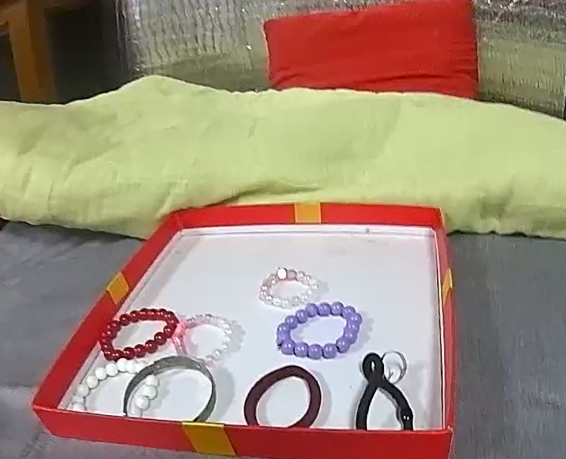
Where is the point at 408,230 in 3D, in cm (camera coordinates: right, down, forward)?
(11.4, -0.1, 43.0)

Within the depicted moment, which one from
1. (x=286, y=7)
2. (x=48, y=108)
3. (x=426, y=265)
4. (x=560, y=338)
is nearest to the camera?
(x=560, y=338)

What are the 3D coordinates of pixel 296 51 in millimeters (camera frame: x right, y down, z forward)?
(14, -368, 921)

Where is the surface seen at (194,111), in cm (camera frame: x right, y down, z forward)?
(-12.3, -16.7, 63.6)

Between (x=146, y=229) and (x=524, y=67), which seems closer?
(x=146, y=229)

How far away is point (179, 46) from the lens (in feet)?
3.377

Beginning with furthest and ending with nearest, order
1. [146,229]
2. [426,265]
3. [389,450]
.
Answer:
[146,229] > [426,265] > [389,450]

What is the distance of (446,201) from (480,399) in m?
0.215

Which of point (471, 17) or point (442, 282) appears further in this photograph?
point (471, 17)

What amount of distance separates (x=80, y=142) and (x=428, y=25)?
2.110ft

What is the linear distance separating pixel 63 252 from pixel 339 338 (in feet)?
1.217

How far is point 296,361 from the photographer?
0.960 ft

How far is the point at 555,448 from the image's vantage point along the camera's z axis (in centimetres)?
20.8

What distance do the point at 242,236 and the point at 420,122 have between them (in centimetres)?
22.8

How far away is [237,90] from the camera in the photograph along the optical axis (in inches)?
41.21

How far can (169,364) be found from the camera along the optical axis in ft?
0.999

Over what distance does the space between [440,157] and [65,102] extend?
2.846 feet

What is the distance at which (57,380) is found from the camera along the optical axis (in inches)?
11.62

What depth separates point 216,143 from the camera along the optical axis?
0.480 m

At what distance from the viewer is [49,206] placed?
1.571 feet

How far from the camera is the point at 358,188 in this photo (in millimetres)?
453

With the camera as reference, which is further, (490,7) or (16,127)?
(490,7)

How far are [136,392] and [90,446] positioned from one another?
4.7 centimetres
